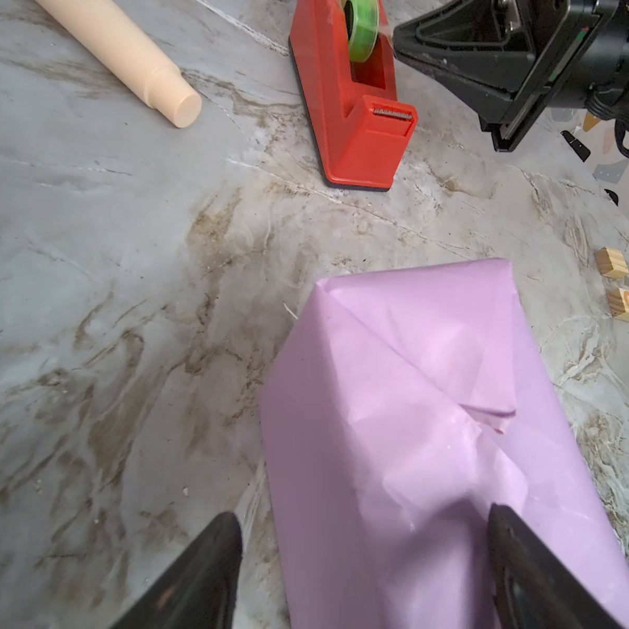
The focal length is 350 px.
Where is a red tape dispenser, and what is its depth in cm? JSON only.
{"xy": [362, 123], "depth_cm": 24.0}
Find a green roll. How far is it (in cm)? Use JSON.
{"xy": [366, 24], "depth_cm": 25.5}
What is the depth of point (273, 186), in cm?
26.1
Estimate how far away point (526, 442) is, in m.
0.099
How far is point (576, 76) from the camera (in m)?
0.217
